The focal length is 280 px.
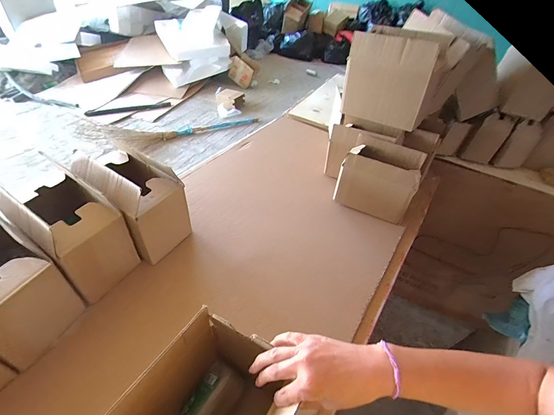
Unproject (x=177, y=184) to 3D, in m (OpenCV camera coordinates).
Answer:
(-0.228, -0.054, 0.655)

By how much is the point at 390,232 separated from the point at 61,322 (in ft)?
2.634

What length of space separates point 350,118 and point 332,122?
25.9 centimetres

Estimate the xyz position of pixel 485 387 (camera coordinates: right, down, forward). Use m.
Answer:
(0.221, 0.191, 0.301)

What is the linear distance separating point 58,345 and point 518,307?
45.79 inches

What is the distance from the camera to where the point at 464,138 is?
4.182 ft

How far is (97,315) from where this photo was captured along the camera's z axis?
59.6 centimetres

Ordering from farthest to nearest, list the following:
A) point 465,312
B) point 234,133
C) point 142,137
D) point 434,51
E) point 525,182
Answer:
1. point 234,133
2. point 142,137
3. point 465,312
4. point 525,182
5. point 434,51

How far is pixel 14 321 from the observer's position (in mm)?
457

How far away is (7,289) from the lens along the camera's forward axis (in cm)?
44.1

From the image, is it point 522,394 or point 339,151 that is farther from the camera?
point 339,151

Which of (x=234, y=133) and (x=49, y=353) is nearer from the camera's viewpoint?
(x=49, y=353)

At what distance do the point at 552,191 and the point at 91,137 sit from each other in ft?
9.091

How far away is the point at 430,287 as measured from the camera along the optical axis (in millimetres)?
1415

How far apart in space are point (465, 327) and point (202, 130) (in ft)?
7.824

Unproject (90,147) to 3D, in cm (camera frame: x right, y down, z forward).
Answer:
(-145.9, -46.6, 222.4)

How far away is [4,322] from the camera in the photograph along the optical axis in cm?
44.0

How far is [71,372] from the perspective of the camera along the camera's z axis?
21.45 inches

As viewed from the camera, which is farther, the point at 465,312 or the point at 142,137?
the point at 142,137

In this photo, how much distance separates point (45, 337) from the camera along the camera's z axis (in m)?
0.513

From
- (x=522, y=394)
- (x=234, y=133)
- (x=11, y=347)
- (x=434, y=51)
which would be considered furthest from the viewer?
(x=234, y=133)

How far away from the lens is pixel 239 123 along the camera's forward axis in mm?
2645

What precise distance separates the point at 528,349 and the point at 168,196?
1072 millimetres
